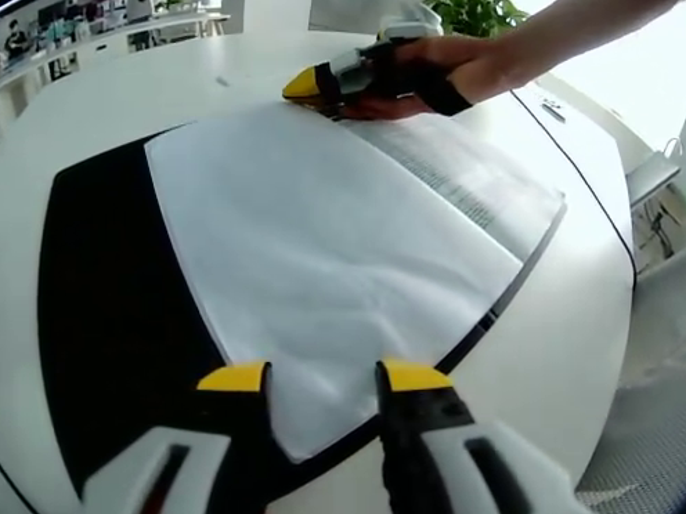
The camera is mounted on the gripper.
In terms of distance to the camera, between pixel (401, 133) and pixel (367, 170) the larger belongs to pixel (401, 133).
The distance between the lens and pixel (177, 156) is 218 millimetres.
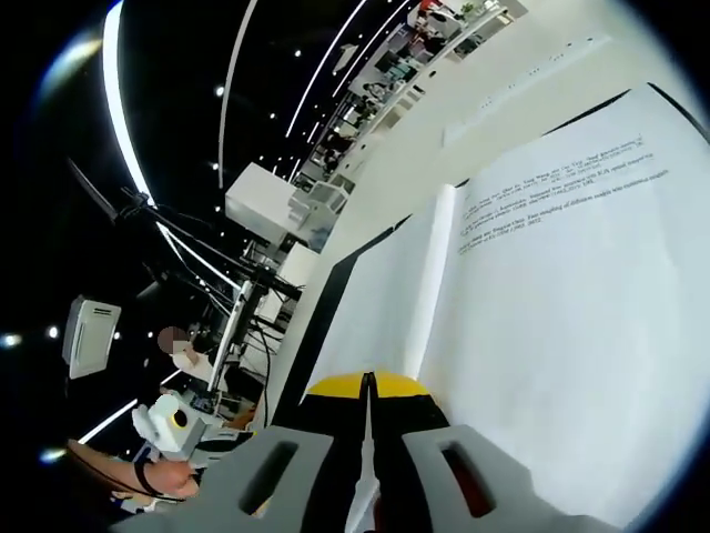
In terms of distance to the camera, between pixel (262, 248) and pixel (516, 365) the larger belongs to pixel (262, 248).
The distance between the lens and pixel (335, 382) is 96 millimetres.
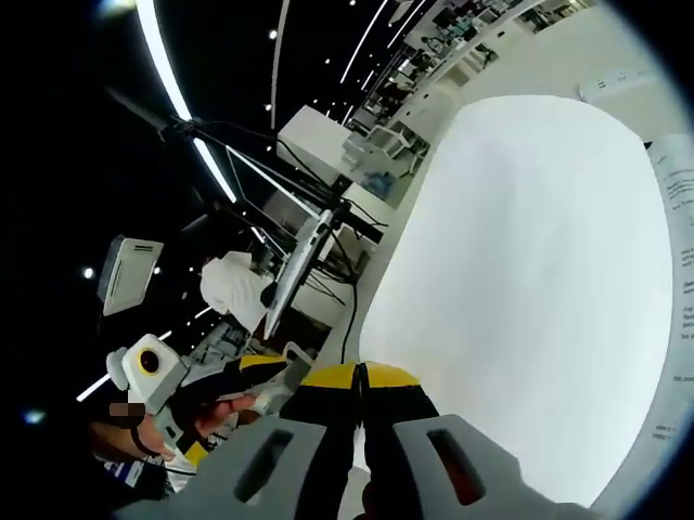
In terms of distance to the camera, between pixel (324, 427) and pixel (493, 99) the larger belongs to pixel (493, 99).
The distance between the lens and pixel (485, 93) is 396 millimetres.
